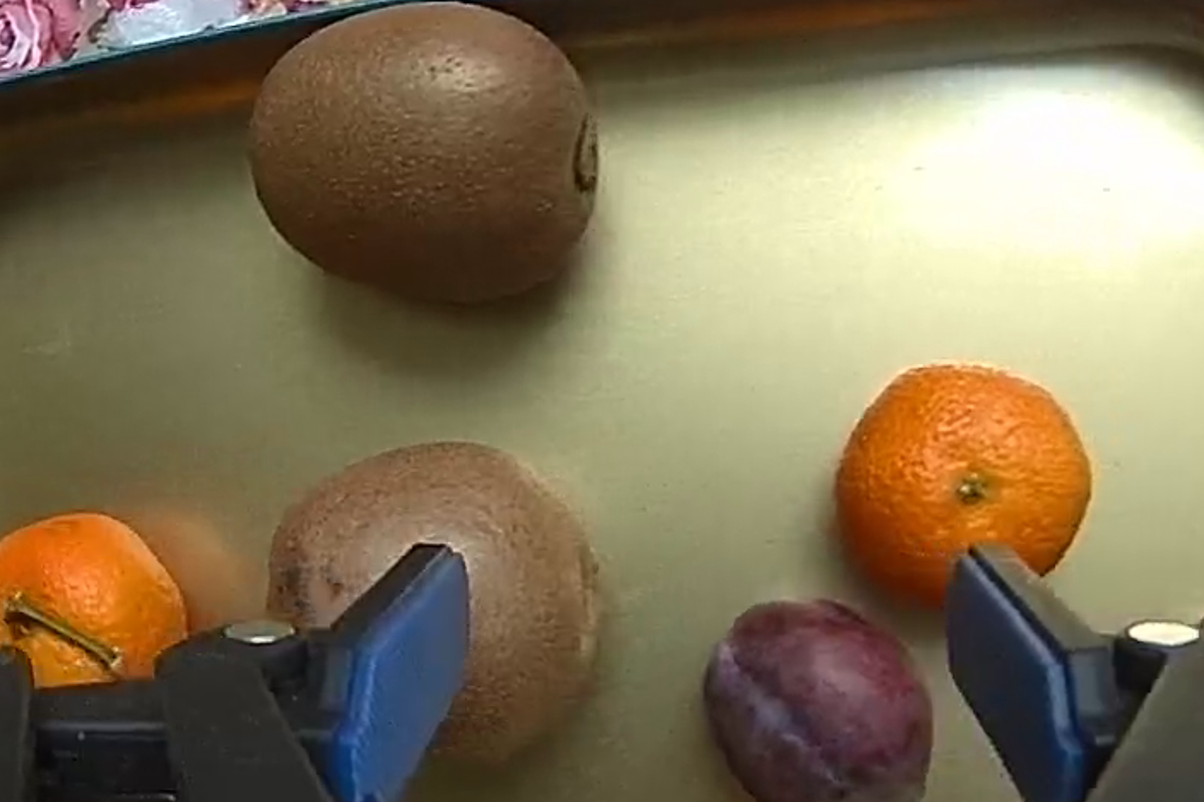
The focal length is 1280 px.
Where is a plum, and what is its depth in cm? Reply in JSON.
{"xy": [818, 700], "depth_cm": 19.2}
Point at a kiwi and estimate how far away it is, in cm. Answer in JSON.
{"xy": [428, 137], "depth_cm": 19.5}
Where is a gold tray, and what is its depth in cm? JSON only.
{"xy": [1122, 168], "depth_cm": 23.5}
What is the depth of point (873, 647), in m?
0.199
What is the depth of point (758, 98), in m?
0.241
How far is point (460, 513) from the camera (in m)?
0.193
